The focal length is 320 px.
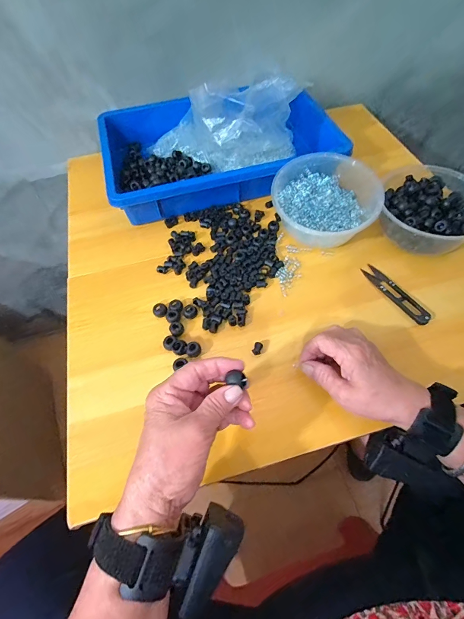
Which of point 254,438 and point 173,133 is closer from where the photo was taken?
point 254,438

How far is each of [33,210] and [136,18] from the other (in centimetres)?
40.1

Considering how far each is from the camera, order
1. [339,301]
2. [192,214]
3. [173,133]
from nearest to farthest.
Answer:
[339,301] < [192,214] < [173,133]

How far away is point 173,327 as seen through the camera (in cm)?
38.8

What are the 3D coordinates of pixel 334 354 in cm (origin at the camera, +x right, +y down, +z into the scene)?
(10.1, 4.4, 31.8)

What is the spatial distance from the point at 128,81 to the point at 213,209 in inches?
10.79

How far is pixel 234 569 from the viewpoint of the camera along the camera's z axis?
2.229 feet

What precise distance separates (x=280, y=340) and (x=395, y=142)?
0.449m

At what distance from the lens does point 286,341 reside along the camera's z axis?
0.380m

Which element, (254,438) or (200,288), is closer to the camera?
(254,438)

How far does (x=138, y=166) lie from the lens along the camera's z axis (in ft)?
1.726

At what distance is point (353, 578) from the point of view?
0.356 meters

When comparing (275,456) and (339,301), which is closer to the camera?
(275,456)

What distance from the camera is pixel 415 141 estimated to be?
0.800 m

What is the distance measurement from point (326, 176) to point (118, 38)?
0.388m

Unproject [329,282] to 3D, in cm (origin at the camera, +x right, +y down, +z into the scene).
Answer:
(12.8, -3.5, 42.4)

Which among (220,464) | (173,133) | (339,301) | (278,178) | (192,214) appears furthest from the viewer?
(173,133)

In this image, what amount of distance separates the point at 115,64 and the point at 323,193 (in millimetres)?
398

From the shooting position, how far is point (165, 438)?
222 millimetres

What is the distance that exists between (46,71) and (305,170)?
43.0cm

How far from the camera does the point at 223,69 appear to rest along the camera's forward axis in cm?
53.6

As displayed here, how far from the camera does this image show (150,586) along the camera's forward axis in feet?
0.668

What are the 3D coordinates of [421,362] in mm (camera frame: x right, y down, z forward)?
(213, 59, 363)
